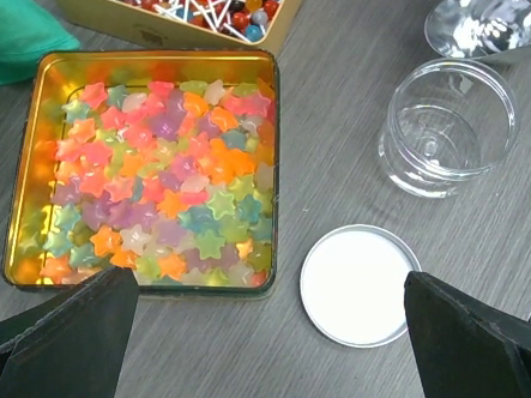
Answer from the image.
The gold tin at (121, 20): still ahead of the fingertips after they advance 21 cm in the direction they face? True or false?
true
does the tool need to go right to center on the gold tin at (121, 20)
True or false?
false
